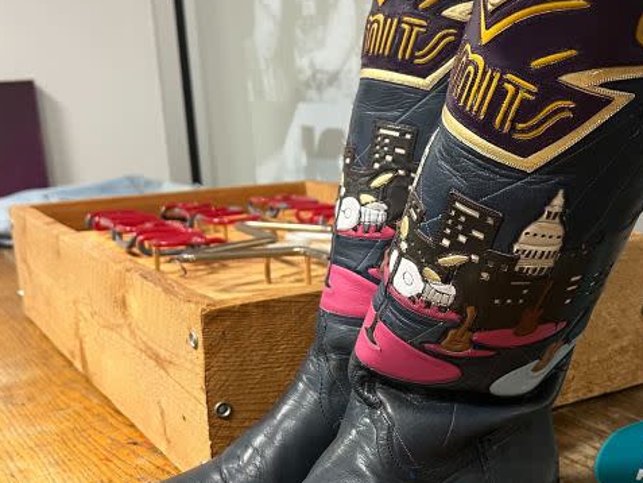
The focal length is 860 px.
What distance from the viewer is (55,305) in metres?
0.94

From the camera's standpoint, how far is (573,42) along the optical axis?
14.3 inches

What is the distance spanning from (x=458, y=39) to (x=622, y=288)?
301 mm

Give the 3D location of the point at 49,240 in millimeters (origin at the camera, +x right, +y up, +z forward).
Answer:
(-273, -1, 920)

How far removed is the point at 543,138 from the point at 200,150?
2.48m

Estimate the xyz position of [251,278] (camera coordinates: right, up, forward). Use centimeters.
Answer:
(-6, -3, 75)

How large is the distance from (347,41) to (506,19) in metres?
1.40

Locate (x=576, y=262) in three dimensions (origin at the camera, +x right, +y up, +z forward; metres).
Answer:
(0.12, -0.01, 0.41)

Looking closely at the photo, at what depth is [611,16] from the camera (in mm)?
355

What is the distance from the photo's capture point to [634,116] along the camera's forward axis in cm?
37

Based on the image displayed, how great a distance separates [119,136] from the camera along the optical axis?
8.85 ft

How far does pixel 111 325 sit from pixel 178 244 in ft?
0.35

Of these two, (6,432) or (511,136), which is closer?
(511,136)

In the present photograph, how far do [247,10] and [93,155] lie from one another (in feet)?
2.32

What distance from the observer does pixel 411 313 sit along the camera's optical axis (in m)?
0.42

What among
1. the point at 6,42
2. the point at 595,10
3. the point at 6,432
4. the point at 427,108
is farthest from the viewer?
the point at 6,42

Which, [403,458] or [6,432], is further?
[6,432]

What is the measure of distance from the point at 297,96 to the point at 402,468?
165 cm

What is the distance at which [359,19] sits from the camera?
5.50 feet

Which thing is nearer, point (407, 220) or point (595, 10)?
point (595, 10)

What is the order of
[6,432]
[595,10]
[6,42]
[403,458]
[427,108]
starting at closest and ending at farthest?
[595,10] → [403,458] → [427,108] → [6,432] → [6,42]

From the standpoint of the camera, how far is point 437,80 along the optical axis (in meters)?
0.52

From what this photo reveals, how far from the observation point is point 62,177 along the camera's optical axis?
2620mm
